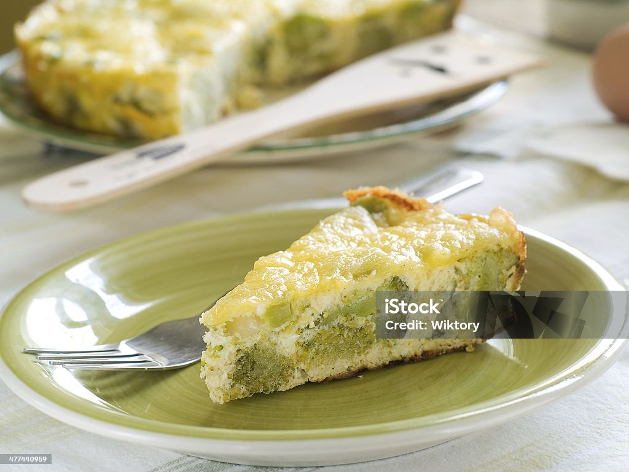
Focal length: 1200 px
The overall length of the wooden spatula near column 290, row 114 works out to 26.5 centimetres.
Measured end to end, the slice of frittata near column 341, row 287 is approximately 11.7 centimetres.
